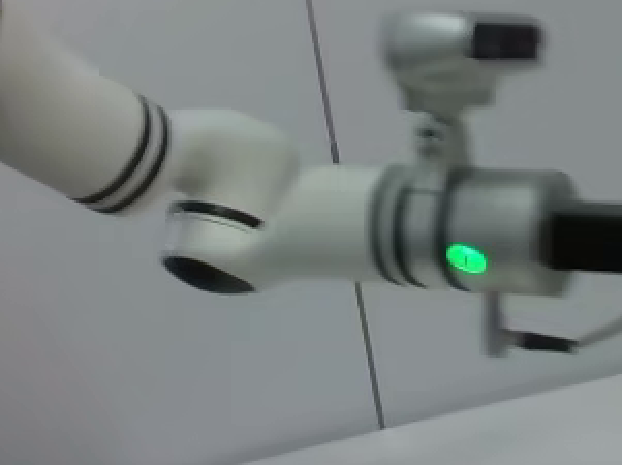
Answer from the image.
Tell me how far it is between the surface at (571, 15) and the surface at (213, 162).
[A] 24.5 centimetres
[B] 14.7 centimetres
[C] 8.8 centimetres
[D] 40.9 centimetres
[D]
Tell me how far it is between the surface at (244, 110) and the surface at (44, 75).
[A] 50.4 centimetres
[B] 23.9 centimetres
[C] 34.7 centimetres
[C]
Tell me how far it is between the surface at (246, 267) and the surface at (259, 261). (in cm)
0.7 centimetres.
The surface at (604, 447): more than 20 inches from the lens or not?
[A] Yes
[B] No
[A]
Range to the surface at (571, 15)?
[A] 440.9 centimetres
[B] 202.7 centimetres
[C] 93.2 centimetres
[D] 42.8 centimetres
[C]
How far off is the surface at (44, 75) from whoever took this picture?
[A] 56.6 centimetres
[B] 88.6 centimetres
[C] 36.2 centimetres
[A]
